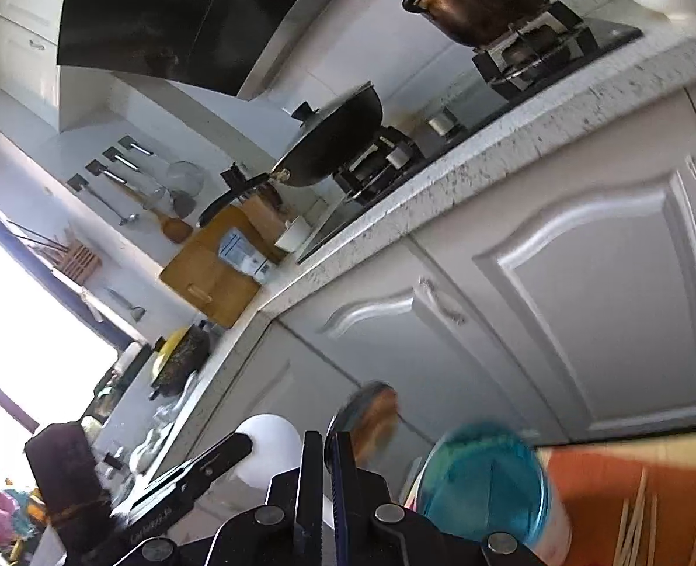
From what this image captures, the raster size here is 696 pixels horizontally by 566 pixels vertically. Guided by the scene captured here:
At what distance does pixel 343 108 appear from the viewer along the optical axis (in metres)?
0.645

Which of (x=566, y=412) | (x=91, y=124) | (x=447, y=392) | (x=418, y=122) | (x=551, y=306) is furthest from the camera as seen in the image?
(x=91, y=124)

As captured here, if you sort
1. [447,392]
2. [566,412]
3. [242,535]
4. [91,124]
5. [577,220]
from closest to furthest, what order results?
[242,535] < [577,220] < [566,412] < [447,392] < [91,124]

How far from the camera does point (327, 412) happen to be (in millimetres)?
856

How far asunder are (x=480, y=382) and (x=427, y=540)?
2.314ft

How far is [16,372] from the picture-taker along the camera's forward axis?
90.8 centimetres

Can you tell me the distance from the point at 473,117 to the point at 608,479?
0.486 m

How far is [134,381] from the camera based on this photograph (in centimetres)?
107.9

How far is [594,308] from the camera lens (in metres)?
0.449

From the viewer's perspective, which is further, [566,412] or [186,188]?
[186,188]

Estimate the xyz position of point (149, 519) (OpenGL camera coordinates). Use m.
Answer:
(-0.108, -0.124, -0.142)

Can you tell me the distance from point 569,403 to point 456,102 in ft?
2.259

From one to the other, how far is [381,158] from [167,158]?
82.3 cm

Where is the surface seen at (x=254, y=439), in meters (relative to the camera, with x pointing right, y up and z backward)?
(-0.065, -0.107, -0.226)

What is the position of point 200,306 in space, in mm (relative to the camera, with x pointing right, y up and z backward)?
(-442, -62, -1020)

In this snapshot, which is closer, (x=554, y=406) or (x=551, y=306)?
(x=551, y=306)

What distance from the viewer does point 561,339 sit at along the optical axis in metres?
0.519

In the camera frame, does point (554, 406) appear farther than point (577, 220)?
Yes

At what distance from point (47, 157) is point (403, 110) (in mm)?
1201

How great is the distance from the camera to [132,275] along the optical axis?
116.7 cm

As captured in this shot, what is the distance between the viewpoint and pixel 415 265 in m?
0.556

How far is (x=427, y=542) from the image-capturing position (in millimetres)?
61

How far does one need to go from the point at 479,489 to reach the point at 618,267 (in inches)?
13.76
